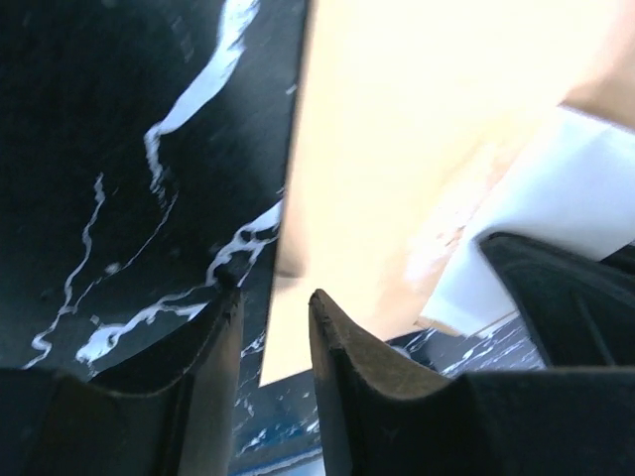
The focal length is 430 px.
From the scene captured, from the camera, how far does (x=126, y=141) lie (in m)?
0.09

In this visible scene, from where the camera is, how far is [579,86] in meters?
0.14

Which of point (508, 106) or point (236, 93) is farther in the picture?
point (508, 106)

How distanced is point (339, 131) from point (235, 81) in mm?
33

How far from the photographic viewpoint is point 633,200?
0.16 meters

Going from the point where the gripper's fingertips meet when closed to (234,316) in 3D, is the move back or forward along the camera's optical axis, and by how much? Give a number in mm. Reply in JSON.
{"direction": "back", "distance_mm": 28}

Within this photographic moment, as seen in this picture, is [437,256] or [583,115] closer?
[583,115]

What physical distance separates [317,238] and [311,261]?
1.3cm

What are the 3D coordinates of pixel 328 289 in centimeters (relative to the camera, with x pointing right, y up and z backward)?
(0.4, -2.1, -17.3)

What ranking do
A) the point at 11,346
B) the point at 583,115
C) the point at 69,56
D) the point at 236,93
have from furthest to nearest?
the point at 583,115, the point at 11,346, the point at 236,93, the point at 69,56

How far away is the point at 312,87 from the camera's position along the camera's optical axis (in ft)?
0.32

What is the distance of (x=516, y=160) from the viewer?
155mm

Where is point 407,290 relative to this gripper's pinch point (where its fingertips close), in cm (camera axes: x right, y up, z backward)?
(5.7, -0.5, -5.4)

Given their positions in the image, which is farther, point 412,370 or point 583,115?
point 583,115

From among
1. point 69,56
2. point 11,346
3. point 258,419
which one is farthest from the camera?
point 258,419

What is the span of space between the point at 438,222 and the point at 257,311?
76mm

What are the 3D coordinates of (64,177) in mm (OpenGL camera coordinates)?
(-52, 13, -84)

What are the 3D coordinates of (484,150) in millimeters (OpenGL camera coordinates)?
(53, 28, -143)

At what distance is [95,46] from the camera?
6.9 centimetres

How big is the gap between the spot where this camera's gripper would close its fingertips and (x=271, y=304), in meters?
0.02

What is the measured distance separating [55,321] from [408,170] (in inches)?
4.45

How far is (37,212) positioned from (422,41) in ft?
0.31

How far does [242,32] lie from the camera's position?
8.0 centimetres

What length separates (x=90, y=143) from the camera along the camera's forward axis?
0.08m

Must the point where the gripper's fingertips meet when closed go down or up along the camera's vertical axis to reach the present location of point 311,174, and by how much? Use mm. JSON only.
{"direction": "up", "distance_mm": 37}

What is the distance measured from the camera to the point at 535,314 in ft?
0.62

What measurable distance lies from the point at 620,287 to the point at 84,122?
17.9 centimetres
